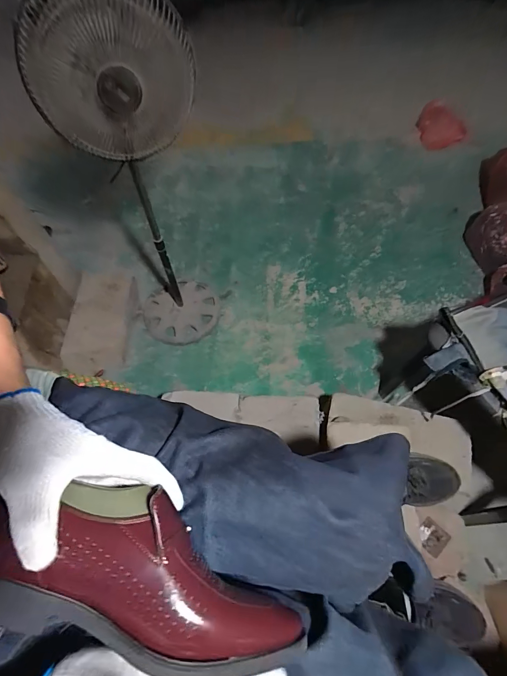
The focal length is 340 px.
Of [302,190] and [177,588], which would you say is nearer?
[177,588]

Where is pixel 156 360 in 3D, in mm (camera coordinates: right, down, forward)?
(-356, 84, 1264)

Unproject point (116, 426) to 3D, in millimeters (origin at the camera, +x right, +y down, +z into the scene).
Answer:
(-147, 96, 365)

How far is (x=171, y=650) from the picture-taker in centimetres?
23.9

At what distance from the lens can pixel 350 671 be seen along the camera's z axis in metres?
0.276

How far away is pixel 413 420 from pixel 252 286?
78.2 cm

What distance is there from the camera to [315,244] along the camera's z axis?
1.504 metres

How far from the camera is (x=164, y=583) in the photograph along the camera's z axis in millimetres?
252

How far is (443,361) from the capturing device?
771mm

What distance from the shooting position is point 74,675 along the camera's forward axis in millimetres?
222

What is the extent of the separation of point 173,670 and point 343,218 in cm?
164.9

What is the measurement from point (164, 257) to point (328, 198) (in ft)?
2.853

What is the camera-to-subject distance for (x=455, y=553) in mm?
964

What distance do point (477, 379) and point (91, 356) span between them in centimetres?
116.5

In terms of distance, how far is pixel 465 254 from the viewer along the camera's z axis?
1.464m

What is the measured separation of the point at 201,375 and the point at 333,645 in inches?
39.80

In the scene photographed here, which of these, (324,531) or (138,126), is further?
(138,126)

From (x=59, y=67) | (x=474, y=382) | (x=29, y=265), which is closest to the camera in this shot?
(x=59, y=67)

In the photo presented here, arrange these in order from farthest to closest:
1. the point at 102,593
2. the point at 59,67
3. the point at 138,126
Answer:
the point at 138,126 > the point at 59,67 > the point at 102,593

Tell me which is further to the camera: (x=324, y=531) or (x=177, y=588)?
(x=324, y=531)

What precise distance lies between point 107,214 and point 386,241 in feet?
4.162

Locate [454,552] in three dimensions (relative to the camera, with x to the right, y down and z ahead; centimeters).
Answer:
(58.3, 62.1, 96.1)

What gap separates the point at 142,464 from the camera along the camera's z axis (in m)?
0.309
